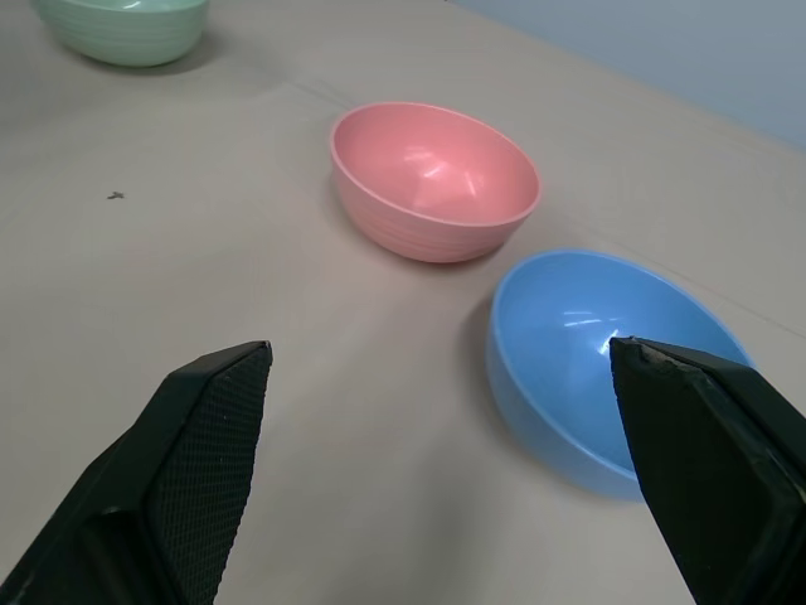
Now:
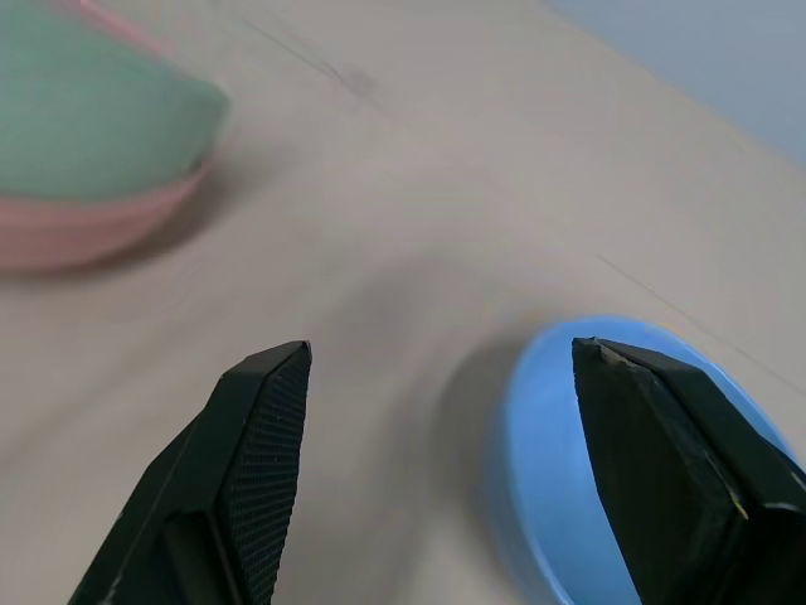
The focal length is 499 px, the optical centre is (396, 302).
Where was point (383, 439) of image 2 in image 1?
[383, 357]
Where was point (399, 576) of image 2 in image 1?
[396, 453]
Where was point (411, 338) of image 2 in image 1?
[408, 287]
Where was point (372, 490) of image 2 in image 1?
[374, 393]
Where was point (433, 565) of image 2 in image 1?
[425, 446]
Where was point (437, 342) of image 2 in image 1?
[431, 289]
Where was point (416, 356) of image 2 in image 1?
[412, 299]
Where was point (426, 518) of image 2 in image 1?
[419, 413]
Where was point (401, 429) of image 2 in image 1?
[398, 350]
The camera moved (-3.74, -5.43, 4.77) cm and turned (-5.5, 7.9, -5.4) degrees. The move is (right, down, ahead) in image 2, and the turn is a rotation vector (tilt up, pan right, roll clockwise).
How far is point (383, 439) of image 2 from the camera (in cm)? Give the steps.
Match in image 1: (383, 357)
Lens distortion: small
Corrected for the turn = (383, 357) rotated by (5.5, -7.9, 5.4) degrees = (311, 305)
Disparity in y = 305 − 439 = -134 px
Pixels from centre = 305 − 302 = 3 px
Depth = (focal length × move down − pixels from centre × move ahead) ÷ disparity = (499 × (-5.43) − 3 × 4.77) ÷ (-134) = (-2709.57 − 14.31) ÷ (-134) = -2723.88 ÷ (-134) = 20.3 cm
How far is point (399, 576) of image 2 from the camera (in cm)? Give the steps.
Match in image 1: (396, 453)
Lens distortion: small
Corrected for the turn = (396, 453) rotated by (5.5, -7.9, 5.4) degrees = (316, 400)
Disparity in y = 400 − 576 = -176 px
Pixels from centre = 400 − 302 = 98 px
Depth = (focal length × move down − pixels from centre × move ahead) ÷ disparity = (499 × (-5.43) − 98 × 4.77) ÷ (-176) = (-2709.57 − 467.46) ÷ (-176) = -3177.03 ÷ (-176) = 18.1 cm
